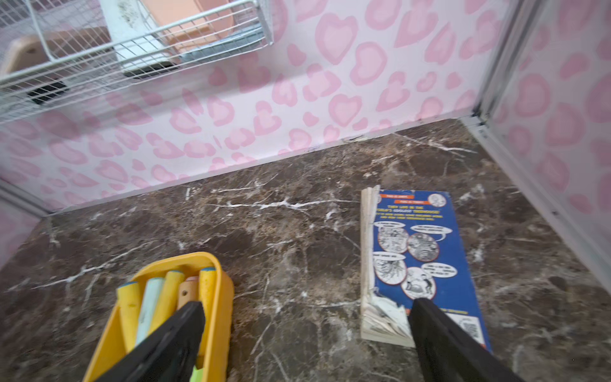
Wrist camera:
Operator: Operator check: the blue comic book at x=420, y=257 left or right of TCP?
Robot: right
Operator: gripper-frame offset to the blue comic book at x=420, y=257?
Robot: right: 153 millimeters; down: 110 millimeters; forward: 155 millimeters
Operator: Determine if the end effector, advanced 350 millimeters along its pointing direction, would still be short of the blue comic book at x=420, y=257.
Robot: nope
